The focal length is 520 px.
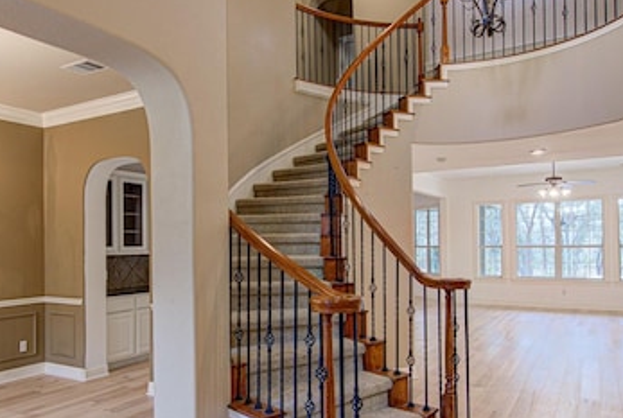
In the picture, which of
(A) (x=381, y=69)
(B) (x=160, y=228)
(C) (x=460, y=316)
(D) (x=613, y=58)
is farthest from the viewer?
(C) (x=460, y=316)

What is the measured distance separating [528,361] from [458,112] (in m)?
3.07

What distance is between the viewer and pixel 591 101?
512 cm

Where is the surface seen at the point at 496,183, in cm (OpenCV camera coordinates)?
(380, -48, 1218)

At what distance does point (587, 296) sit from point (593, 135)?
6335 millimetres

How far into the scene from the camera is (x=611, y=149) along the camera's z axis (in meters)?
7.64

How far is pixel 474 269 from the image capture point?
40.6 feet

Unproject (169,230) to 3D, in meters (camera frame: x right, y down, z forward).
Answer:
(-0.72, 0.11, 2.54)

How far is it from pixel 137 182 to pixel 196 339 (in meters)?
4.28

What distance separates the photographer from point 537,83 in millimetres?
5456

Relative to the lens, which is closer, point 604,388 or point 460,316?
point 604,388

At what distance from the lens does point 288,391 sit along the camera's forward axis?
2879 mm

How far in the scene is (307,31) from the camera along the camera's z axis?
7.15m

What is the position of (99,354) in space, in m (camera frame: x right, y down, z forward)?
(-2.27, 1.55, 5.18)

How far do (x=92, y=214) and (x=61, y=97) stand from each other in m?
1.22

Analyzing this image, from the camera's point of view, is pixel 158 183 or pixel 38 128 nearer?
pixel 158 183

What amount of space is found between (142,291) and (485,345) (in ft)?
15.4

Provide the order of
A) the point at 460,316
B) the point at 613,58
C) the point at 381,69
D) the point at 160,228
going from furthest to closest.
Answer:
the point at 460,316 → the point at 381,69 → the point at 613,58 → the point at 160,228

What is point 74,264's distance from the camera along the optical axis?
5.19m

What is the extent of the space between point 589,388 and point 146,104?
498 centimetres

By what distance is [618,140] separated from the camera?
6528mm

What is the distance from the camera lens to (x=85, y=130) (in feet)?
17.1
